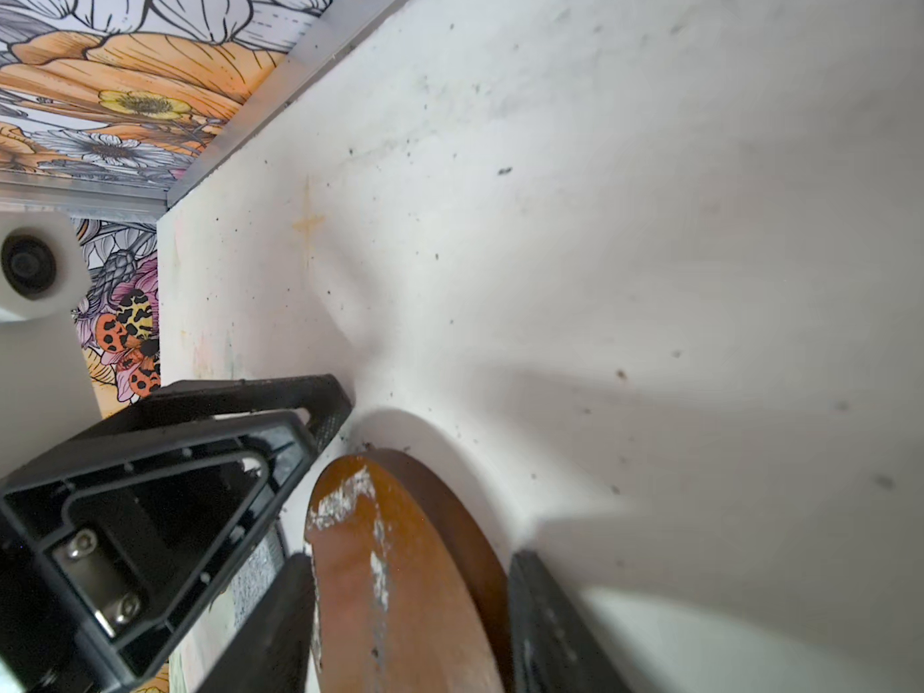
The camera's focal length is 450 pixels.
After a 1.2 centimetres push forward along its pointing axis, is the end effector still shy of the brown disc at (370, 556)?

Yes

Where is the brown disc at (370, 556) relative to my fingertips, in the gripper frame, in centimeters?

Move the gripper 1.0 centimetres to the left, 2.8 centimetres down and 2.6 centimetres forward.

